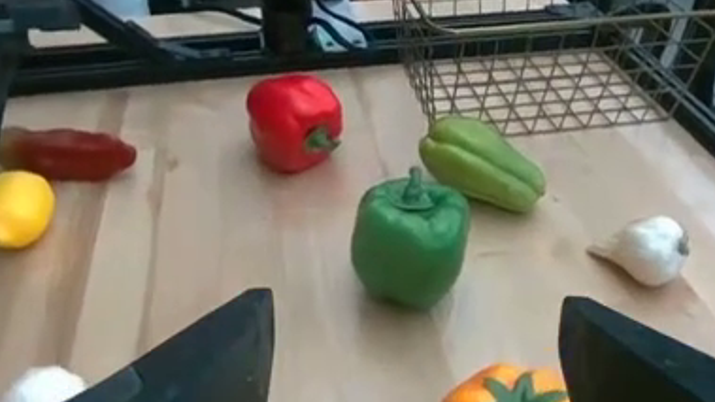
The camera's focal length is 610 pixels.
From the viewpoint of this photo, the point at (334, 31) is 70 cm away.
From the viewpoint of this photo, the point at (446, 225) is 37 cm away.
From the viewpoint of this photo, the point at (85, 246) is 47 cm away.
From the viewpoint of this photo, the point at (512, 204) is 48 cm away.
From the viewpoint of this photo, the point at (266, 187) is 52 cm away.
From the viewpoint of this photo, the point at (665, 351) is 8 cm away.
